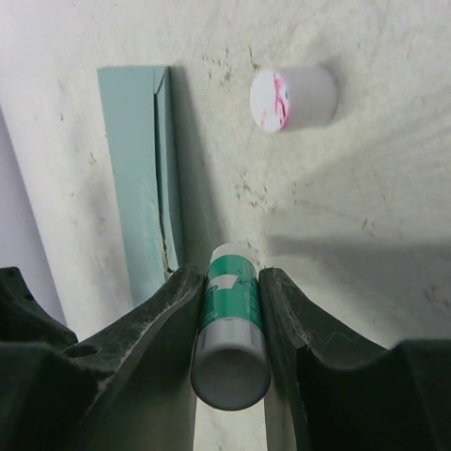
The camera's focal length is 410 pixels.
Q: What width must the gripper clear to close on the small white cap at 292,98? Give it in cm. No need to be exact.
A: roughly 2 centimetres
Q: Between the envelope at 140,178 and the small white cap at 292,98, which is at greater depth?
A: the envelope
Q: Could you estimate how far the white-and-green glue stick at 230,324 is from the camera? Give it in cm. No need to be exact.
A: roughly 11 centimetres
